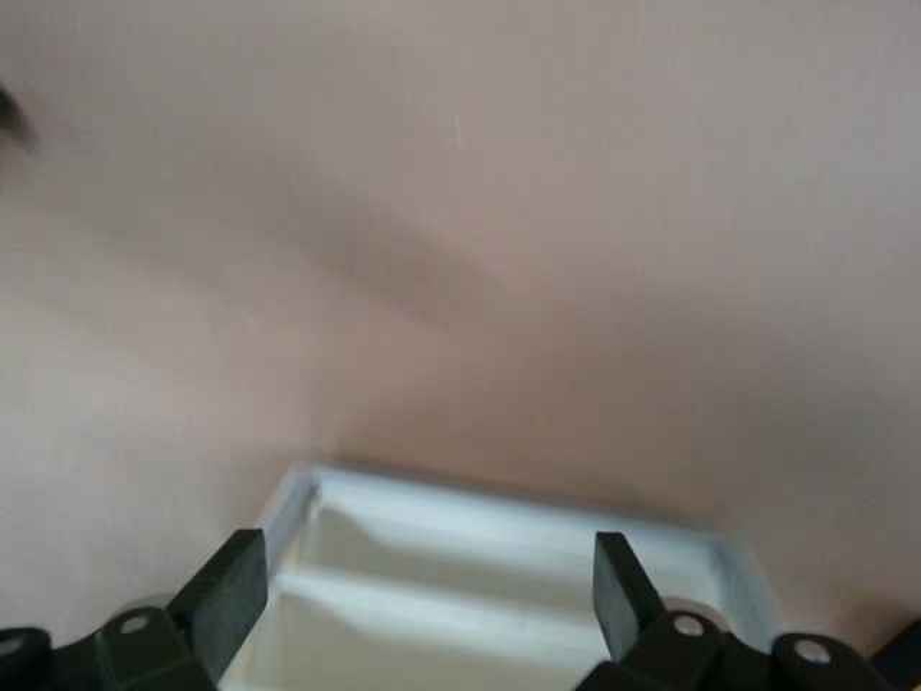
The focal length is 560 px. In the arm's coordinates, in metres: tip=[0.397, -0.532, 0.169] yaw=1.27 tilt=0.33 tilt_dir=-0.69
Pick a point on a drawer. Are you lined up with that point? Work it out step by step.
Drawer: at (502, 504)
Where the gripper would land: (484, 344)
Offset right in the image ~ 0.012 m
Offset up in the image ~ -0.110 m
Image right, in the arm's axes = (cos(yaw), sin(yaw)) = (cos(1.27), sin(1.27)) = (0.296, 0.955)
Image up, in the arm's axes = (-sin(yaw), cos(yaw)) = (-0.955, 0.296)
Move = offset right * image right + offset up * image up = 0.012 * (0.296, 0.955) + (-0.110) * (-0.955, 0.296) = (0.109, -0.021) m
Goal = tip + move = (0.397, -0.532) + (0.109, -0.021) = (0.506, -0.553) m
Length of the move = sqrt(0.109**2 + (-0.021)**2) = 0.111 m
Lined up (within 0.02 m)? 0.111 >= 0.02, so no
